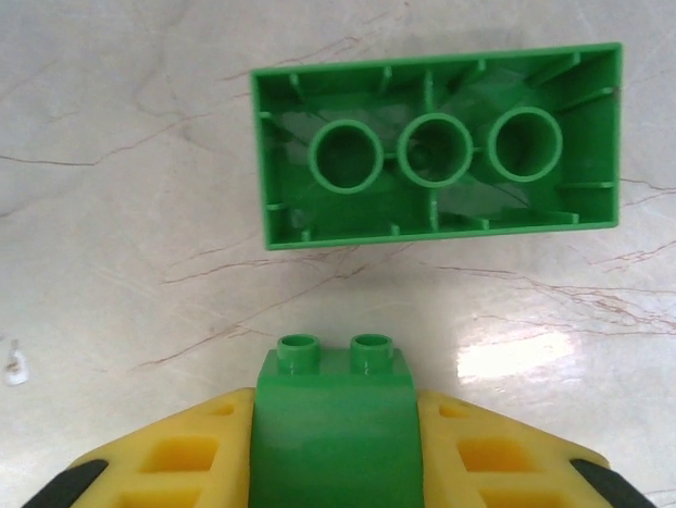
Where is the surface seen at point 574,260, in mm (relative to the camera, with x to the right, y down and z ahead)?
(56, 2, 100)

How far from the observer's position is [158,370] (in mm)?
105

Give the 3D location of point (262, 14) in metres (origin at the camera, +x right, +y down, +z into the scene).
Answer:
(-0.017, -0.053, 0.093)

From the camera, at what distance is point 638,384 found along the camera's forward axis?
104mm

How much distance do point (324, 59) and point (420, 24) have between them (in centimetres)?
2.2

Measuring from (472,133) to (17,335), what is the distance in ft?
0.390

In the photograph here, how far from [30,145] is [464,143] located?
9.6 centimetres

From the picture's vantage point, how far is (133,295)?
10.2 centimetres

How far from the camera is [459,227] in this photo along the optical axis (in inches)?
3.24

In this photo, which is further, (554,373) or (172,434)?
(554,373)

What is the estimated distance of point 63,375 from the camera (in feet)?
0.345

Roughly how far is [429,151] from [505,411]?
0.066 metres

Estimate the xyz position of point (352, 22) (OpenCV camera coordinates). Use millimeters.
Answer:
(3, -51, 93)

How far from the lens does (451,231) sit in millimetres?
78

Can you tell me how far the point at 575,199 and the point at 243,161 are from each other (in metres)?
0.071

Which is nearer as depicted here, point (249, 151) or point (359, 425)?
point (359, 425)

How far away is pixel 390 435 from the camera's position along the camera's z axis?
0.242 feet

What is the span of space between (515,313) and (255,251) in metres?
0.063

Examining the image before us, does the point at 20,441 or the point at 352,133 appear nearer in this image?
the point at 352,133

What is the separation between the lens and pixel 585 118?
8.1 cm

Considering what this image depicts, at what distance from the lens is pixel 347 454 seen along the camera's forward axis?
0.241 feet
